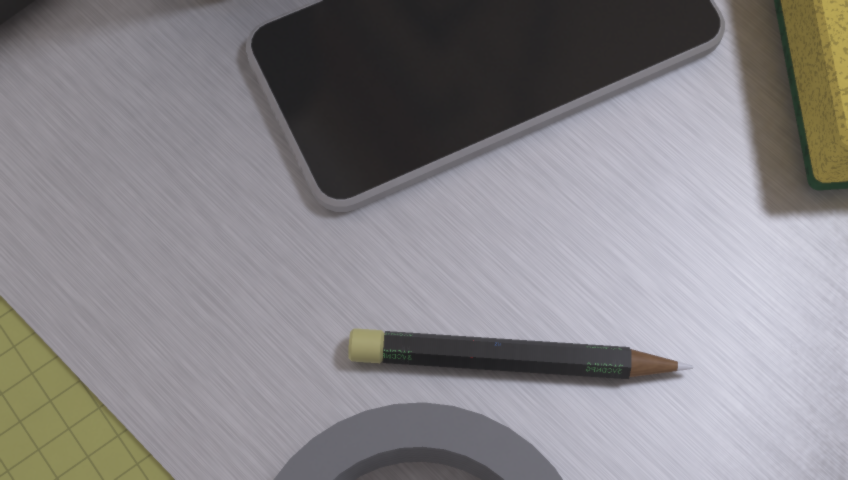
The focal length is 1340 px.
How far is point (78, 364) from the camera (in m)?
0.433
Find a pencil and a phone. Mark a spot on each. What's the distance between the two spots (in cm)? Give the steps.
Pencil: at (505, 354), depth ≈ 42.5 cm
Phone: at (452, 77), depth ≈ 46.0 cm
Difference in the image plane ≈ 9.4 cm
Depth difference = 46.0 - 42.5 = 3.5 cm
Total distance = sqrt(difference in the image plane^2 + depth difference^2) = sqrt(9.4^2 + 3.5^2) = 10.0 cm
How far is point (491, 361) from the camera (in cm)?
42.5
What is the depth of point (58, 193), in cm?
45.3
